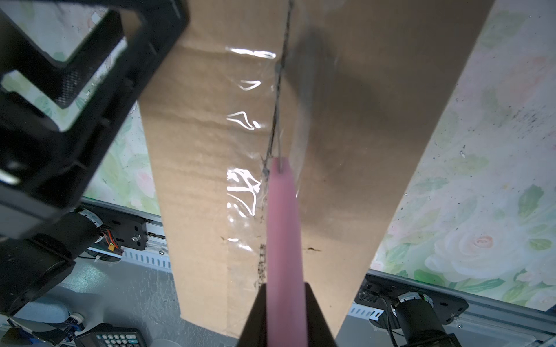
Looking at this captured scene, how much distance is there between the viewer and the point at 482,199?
27.6 cm

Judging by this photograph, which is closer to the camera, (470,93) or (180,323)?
(470,93)

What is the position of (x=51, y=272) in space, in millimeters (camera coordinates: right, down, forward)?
(-314, 114, 265)

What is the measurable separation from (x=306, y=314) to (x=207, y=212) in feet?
0.250

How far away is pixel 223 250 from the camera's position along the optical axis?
12.7 cm

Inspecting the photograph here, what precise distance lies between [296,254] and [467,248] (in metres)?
0.395

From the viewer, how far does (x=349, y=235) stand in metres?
0.109

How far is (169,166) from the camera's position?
0.337 feet

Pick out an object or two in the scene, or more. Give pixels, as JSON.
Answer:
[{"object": "knife", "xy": [282, 216]}]

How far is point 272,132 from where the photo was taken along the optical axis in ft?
0.288

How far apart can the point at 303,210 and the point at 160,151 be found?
0.259ft

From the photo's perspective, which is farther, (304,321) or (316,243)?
(316,243)

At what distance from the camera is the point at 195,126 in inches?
3.59

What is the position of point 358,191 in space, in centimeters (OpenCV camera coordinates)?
(3.7, 0.4, 9.6)

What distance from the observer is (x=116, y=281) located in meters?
0.433

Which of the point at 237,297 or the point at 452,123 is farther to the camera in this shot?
the point at 452,123

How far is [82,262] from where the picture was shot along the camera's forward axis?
1.357 ft

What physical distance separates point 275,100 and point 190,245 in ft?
0.336
